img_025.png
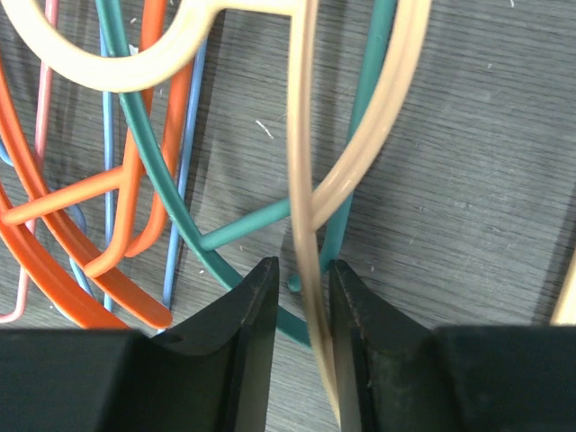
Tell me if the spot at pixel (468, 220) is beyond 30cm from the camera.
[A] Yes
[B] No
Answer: B
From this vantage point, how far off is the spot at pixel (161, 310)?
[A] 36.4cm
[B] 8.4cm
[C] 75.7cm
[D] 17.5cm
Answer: D
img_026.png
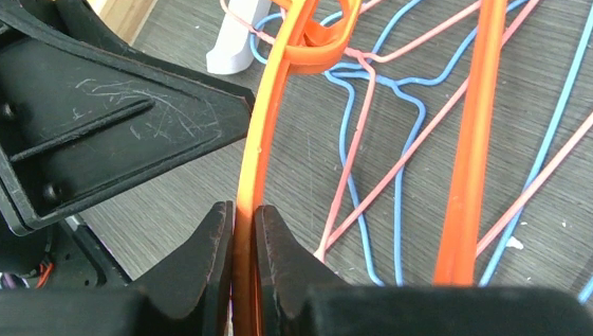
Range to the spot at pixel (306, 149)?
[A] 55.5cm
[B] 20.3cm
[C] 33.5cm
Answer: C
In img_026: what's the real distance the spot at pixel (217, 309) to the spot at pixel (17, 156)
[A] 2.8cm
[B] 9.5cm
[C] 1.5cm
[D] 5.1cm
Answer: B
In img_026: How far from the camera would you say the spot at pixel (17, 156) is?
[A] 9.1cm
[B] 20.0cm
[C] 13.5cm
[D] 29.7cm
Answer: C
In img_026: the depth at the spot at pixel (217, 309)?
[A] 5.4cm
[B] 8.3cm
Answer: B
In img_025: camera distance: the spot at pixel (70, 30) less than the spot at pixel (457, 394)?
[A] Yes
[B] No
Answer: B
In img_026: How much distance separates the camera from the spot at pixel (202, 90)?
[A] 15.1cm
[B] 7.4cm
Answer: A
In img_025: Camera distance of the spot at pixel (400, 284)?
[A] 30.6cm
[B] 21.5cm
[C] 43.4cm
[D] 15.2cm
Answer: D
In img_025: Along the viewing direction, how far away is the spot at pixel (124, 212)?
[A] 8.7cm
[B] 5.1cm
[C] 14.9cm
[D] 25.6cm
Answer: C
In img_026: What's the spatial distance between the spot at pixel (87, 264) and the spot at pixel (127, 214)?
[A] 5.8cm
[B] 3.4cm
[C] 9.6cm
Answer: A
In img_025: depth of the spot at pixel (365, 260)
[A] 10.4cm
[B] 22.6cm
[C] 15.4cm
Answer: C
